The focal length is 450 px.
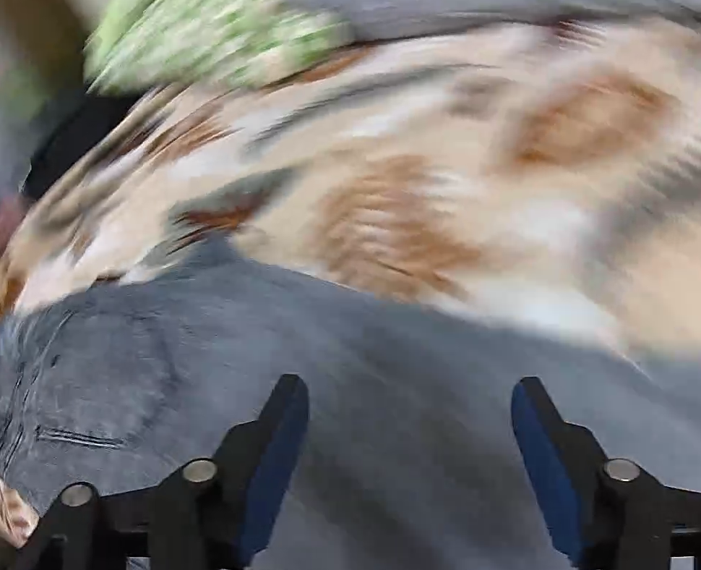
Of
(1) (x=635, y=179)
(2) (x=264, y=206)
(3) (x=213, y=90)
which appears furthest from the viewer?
(3) (x=213, y=90)

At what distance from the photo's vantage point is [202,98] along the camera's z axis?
543 mm

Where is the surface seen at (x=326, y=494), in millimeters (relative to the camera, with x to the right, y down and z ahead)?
(-13, 94, 185)

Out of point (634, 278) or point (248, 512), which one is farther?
point (634, 278)

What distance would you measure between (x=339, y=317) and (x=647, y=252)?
0.180 m

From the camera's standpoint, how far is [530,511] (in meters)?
0.157

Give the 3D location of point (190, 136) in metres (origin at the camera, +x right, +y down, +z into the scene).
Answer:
(-0.200, -0.177, 0.501)

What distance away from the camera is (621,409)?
0.172 m

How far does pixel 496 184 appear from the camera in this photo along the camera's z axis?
29.0cm

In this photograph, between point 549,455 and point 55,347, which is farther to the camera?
point 55,347

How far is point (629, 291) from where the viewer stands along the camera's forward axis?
0.206m

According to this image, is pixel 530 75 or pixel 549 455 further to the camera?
pixel 530 75

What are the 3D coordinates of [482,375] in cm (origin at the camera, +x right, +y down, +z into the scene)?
(6.1, 4.3, 20.2)

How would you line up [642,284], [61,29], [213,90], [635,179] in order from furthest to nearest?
[61,29] → [213,90] → [635,179] → [642,284]

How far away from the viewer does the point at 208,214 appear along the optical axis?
15.47 inches

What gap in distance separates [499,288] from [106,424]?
254 mm

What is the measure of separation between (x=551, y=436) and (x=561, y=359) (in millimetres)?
122

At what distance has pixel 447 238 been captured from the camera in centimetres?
27.6

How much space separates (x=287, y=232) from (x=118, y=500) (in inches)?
10.85

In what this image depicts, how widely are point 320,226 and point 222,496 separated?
26.5 centimetres

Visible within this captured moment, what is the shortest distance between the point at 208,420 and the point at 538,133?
29.8 cm

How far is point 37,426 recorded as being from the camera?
262mm

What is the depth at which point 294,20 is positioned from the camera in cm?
45.9
